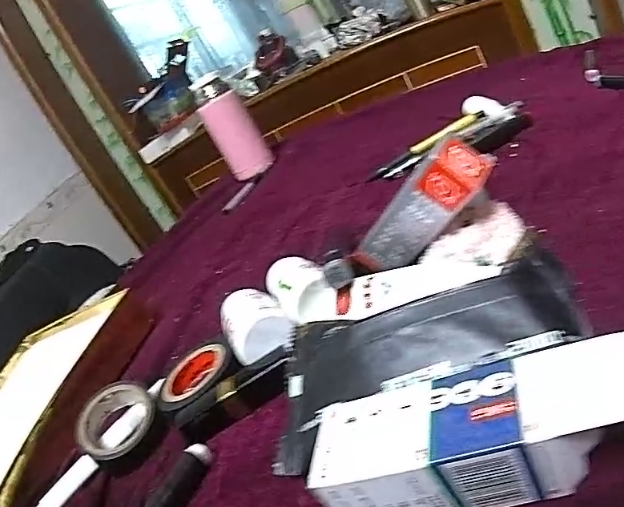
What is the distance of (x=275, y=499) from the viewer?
0.187 meters

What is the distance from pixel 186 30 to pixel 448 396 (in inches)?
67.16

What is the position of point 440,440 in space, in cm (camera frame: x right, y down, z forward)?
(3.6, 5.2, 12.8)

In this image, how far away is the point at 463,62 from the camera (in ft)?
3.941

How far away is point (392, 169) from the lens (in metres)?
0.457

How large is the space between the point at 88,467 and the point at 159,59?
1641 mm

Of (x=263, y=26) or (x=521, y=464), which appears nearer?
(x=521, y=464)

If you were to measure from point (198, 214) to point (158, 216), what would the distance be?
1.263 meters

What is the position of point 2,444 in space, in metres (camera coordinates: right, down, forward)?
(-0.346, 0.173, 0.427)

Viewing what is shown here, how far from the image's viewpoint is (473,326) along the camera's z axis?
16.6 cm

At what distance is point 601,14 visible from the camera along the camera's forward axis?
3.498 ft

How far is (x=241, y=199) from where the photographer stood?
2.240ft

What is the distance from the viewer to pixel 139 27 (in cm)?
160.8

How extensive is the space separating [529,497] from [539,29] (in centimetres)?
140.8

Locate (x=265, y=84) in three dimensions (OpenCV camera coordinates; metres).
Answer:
(-0.152, -0.514, 1.424)

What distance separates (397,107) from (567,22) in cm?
87.7

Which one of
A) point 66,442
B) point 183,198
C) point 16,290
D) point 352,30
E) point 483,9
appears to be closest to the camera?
point 66,442

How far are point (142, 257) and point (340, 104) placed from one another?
80.8 centimetres

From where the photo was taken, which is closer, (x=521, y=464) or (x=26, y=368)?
(x=521, y=464)

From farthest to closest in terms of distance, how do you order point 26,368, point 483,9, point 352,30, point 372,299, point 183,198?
point 183,198 → point 352,30 → point 483,9 → point 26,368 → point 372,299

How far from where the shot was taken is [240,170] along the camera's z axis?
2.535 ft

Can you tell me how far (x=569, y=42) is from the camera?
1.208m

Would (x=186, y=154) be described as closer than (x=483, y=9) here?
No
